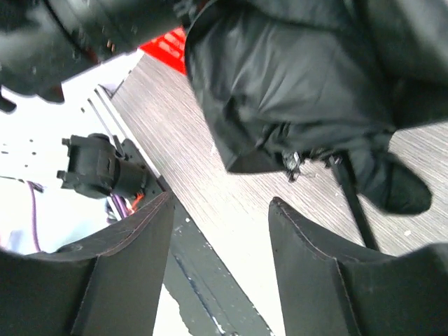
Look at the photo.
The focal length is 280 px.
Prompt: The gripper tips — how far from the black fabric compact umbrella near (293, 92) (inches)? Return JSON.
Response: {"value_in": 2.7}

